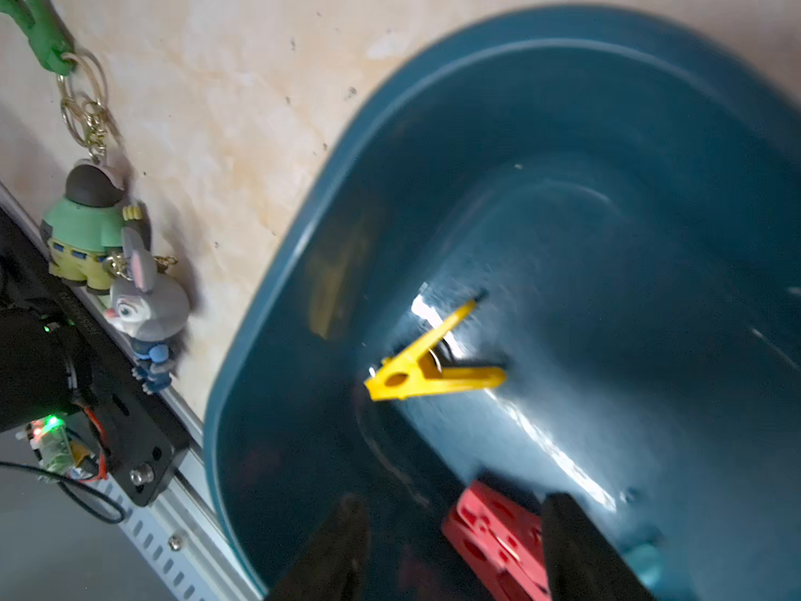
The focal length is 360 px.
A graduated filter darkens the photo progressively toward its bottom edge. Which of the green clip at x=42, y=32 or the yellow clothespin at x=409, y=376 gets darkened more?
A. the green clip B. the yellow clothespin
B

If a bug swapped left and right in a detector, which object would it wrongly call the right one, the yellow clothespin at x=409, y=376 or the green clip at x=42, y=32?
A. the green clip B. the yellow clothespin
A

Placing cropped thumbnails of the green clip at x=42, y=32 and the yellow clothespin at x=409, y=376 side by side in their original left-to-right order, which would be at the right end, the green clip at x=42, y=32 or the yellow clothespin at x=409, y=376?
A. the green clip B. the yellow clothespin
B

